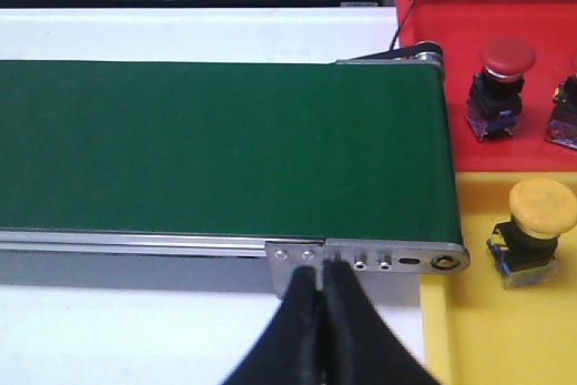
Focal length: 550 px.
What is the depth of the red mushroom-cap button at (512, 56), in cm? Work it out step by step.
Physical size ≈ 3.6 cm
Opposite edges: (481, 56), (535, 56)
Apparent size = 535 - 481 = 54 px
Distance from the camera = focal length * physical size / apparent size = 550 * 3.6 / 54 = 36.7 cm
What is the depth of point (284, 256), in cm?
31.5
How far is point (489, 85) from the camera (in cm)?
40.1
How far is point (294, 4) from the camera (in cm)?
57.8
